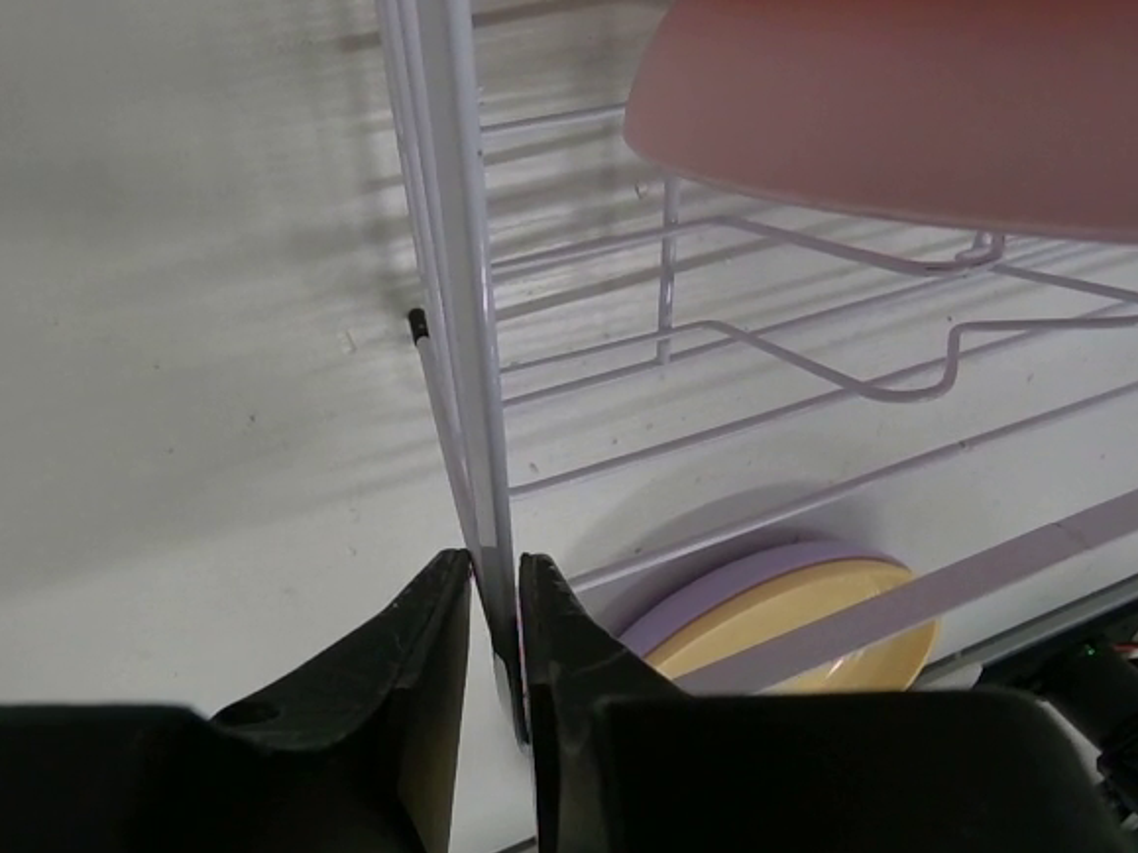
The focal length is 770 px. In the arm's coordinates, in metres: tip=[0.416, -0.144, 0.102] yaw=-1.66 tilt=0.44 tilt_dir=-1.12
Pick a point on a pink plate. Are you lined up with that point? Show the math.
Pink plate: pixel (944, 113)
Where the gripper would land: (383, 365)
Gap right in the image ~ 0.030 m
Gap up in the image ~ 0.089 m
Image right, in the arm's axes = (cos(yaw), sin(yaw)) = (cos(-1.66), sin(-1.66)) = (-0.089, -0.996)
Image up, in the arm's axes = (-sin(yaw), cos(yaw)) = (0.996, -0.089)
Move = gap right * image right + gap up * image up = 0.030 * (-0.089, -0.996) + 0.089 * (0.996, -0.089) = (0.086, -0.038) m
New position = tip + move = (0.416, -0.144) + (0.086, -0.038) = (0.502, -0.182) m
Distance to move = sqrt(0.086**2 + (-0.038)**2) = 0.094 m
Lined up (within 0.02 m)? 0.094 >= 0.02, so no
